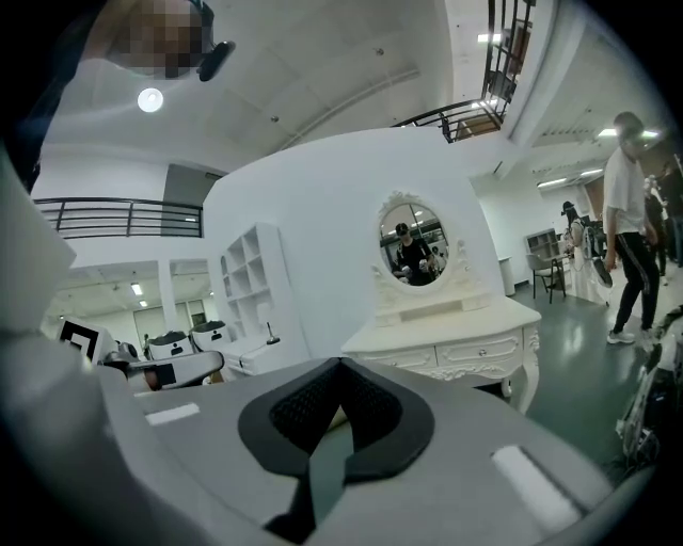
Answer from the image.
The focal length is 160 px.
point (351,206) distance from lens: 3.9 ft
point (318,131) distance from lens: 12.2 ft
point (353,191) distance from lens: 3.9 ft
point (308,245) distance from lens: 4.6 ft
